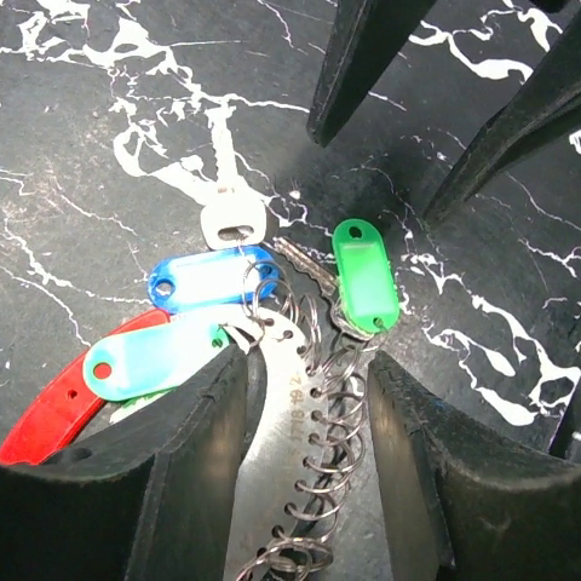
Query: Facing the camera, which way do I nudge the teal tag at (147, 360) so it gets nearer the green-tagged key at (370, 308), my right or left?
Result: left
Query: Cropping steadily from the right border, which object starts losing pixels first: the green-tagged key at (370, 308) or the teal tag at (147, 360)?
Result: the green-tagged key
